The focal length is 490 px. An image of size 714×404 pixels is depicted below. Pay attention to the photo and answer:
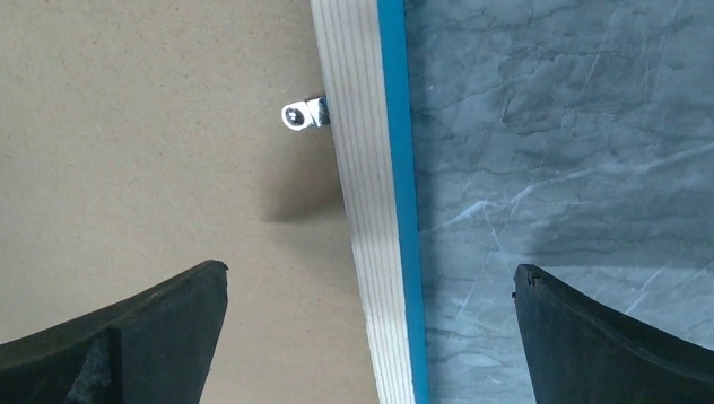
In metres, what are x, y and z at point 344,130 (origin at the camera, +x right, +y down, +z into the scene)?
(-0.003, -0.019, 0.133)

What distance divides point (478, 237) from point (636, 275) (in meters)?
0.049

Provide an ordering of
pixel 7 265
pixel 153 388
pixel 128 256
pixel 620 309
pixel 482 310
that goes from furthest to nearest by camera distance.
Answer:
pixel 7 265 → pixel 128 256 → pixel 482 310 → pixel 620 309 → pixel 153 388

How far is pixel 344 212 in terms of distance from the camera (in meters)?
0.161

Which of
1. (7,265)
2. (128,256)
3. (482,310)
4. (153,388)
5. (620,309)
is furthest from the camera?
(7,265)

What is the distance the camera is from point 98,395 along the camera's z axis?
86mm

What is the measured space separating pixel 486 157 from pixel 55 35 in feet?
0.436

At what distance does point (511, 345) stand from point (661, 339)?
0.097 metres

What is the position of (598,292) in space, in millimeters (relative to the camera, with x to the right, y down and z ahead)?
(77, 29, 151)

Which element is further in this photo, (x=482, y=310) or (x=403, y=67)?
(x=482, y=310)

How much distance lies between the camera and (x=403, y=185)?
0.469 ft

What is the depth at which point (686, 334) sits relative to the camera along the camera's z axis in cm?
14.9

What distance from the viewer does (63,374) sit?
0.254 ft

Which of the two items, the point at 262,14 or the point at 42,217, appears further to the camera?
the point at 42,217

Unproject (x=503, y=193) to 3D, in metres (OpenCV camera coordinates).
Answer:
(0.043, -0.002, 0.142)

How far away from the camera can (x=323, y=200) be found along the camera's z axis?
0.526 ft

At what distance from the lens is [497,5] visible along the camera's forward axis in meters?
0.113

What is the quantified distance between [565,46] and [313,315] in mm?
136

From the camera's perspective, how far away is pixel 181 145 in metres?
0.163

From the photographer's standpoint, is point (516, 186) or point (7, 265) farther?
point (7, 265)

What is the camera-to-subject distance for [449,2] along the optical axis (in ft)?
0.381

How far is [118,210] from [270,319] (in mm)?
74

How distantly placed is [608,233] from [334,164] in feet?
0.272
